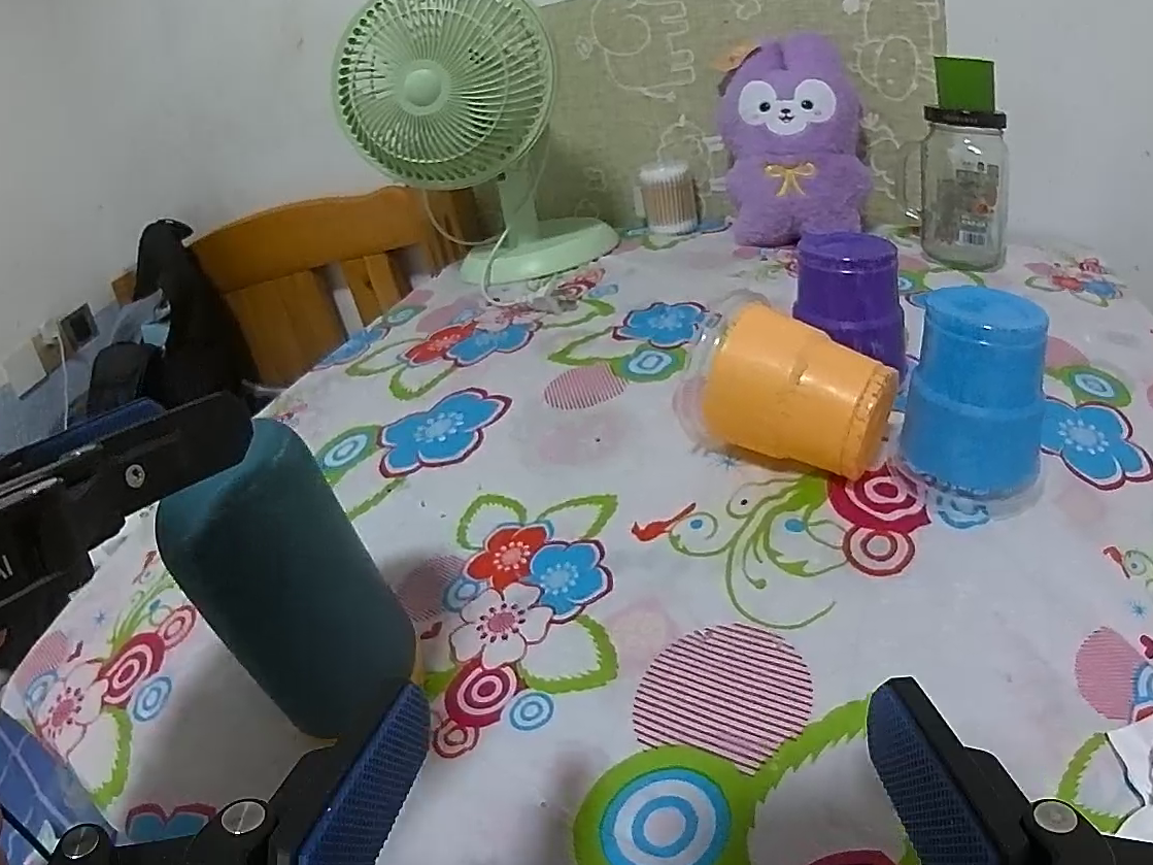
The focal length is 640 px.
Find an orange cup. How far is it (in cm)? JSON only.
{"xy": [786, 393], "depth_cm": 25.4}
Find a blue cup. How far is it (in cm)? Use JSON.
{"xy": [970, 435], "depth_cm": 22.9}
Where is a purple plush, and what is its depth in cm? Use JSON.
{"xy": [792, 104], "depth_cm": 48.4}
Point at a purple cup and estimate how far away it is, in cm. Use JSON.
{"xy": [844, 272], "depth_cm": 28.7}
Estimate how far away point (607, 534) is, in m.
0.275
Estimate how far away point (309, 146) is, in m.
0.701
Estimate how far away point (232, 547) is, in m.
0.146
